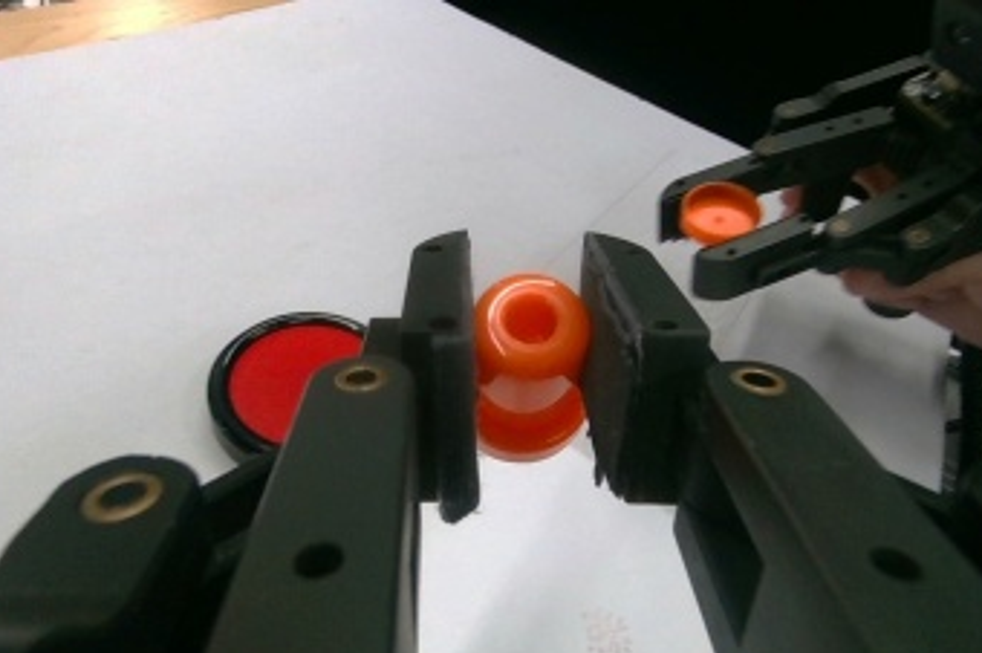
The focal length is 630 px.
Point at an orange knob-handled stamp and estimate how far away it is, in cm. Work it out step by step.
Pixel: (529, 313)
Edges: (531, 275), (531, 460)
Apparent size = 460 − 275 = 185 px
Real size ≈ 3.1 cm
Distance = focal length × real size / apparent size = 630 × 3.1 / 185 = 10.6 cm
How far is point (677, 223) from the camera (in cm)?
23.1
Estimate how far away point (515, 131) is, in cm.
40.6
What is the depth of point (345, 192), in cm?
31.8
